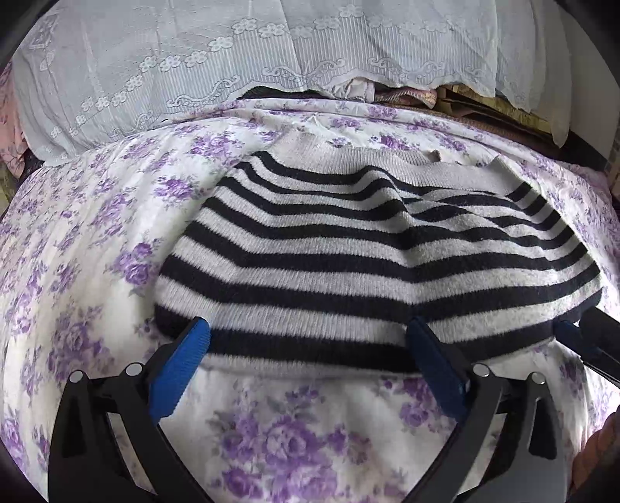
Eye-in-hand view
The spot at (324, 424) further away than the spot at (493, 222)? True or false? false
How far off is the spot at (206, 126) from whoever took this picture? Around 313 mm.
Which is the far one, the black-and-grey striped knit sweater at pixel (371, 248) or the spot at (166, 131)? The spot at (166, 131) lies farther out.
